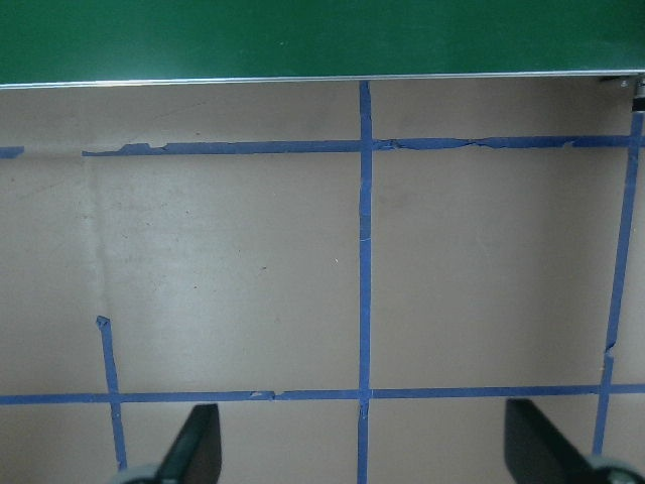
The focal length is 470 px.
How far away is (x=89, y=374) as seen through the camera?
0.456m

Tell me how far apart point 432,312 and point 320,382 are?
0.425 ft

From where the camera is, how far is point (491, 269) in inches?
17.19

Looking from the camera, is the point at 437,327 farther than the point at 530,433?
Yes

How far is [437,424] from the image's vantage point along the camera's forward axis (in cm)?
46.9

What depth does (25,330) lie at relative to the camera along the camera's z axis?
44.6 centimetres

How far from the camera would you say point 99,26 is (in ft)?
1.129

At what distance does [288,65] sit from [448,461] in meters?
0.410

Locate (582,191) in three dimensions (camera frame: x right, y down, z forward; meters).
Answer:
(0.232, -0.046, 0.422)

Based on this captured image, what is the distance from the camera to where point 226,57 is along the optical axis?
349 mm

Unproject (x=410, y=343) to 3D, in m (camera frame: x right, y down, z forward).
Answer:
(0.081, 0.099, 0.451)

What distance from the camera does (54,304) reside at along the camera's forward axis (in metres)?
0.441

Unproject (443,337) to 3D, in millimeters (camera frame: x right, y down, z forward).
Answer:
(113, 93, 450)

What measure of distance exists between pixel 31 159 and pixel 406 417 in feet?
1.402

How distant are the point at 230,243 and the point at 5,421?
29.8cm

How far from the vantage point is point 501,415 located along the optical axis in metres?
0.467

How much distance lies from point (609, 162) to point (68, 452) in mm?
594

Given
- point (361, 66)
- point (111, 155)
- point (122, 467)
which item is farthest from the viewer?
point (122, 467)

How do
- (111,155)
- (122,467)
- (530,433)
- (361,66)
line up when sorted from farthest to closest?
(122,467), (111,155), (361,66), (530,433)

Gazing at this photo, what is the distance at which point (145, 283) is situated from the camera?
17.22 inches

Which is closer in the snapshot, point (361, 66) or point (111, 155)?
point (361, 66)

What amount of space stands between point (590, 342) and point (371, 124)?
0.298 m
